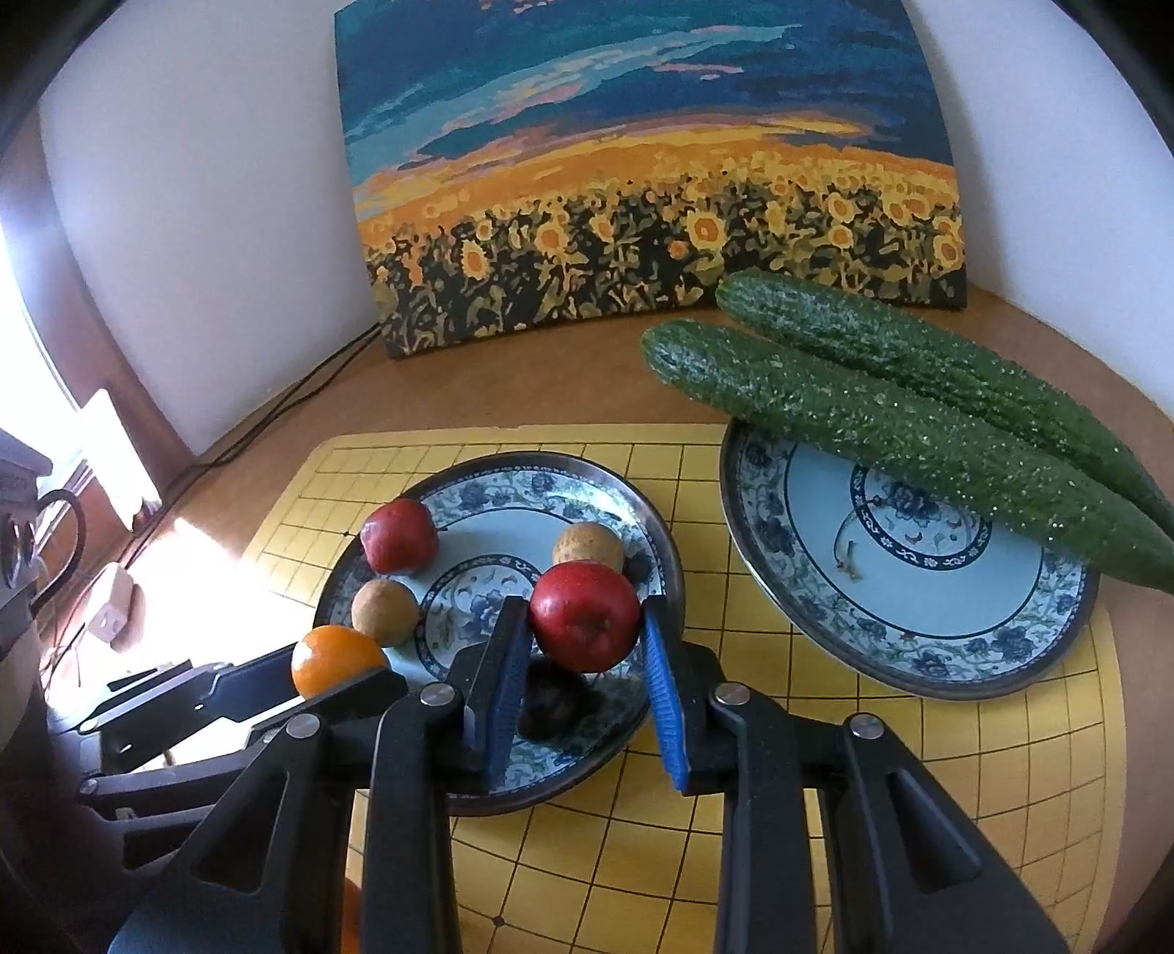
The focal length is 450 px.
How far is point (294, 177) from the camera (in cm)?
28.9
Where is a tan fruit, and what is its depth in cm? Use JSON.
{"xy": [385, 610], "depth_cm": 14.6}
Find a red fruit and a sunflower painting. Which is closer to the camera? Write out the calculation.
Red fruit: pixel (585, 610), depth ~ 10.7 cm
Sunflower painting: pixel (548, 160), depth ~ 26.0 cm
Depths: 10.7 < 26.0
Closer: red fruit
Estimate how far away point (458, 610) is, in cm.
16.4
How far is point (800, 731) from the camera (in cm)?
7.1
